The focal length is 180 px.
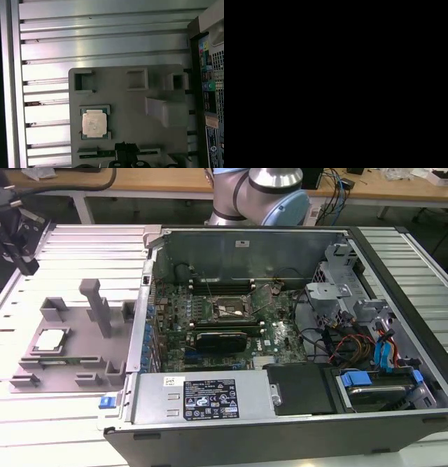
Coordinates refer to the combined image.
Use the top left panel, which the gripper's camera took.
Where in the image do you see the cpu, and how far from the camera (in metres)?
(94,123), 0.328 metres

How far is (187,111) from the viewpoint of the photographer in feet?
0.67

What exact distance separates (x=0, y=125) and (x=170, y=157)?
45.34 inches

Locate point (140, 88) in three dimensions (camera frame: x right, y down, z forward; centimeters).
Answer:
(4.8, 0.8, 30.6)

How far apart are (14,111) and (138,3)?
1.035ft

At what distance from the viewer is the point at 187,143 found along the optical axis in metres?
0.35

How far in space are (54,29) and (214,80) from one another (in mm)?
300

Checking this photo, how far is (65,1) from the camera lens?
35.3 cm

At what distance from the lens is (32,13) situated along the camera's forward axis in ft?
1.16

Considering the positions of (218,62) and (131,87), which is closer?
(218,62)

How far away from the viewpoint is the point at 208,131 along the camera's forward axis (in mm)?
332

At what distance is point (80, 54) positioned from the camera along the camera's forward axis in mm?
351

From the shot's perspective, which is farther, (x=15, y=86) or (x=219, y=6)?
(x=15, y=86)

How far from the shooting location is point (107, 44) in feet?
1.16

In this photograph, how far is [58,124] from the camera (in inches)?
13.70

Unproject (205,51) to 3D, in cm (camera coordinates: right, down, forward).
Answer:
(16.2, -5.6, 31.3)

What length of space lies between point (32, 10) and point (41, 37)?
5.7 cm

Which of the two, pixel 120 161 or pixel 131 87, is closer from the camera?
pixel 120 161
